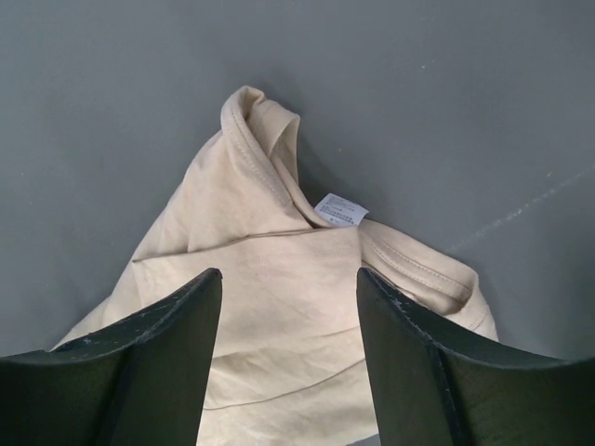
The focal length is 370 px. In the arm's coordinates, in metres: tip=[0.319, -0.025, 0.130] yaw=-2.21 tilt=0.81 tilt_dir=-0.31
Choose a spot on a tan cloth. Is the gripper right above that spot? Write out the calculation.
Tan cloth: pixel (288, 380)
Where the gripper would land: (334, 243)
Gap right in the picture ~ -0.040 m
Gap up in the picture ~ -0.114 m
Picture right, in the arm's axes = (cos(yaw), sin(yaw)) = (cos(-2.21), sin(-2.21)) = (-0.597, -0.803)
Picture up, in the arm's axes = (-sin(yaw), cos(yaw)) = (0.803, -0.597)
Move = gap right * picture right + gap up * picture up = -0.040 * (-0.597, -0.803) + (-0.114) * (0.803, -0.597) = (-0.068, 0.100) m
New position = tip + move = (0.319, -0.025) + (-0.068, 0.100) = (0.251, 0.075) m
Length of the move = sqrt((-0.068)**2 + 0.100**2) = 0.121 m
Lined up (within 0.02 m)? 0.121 >= 0.02, so no
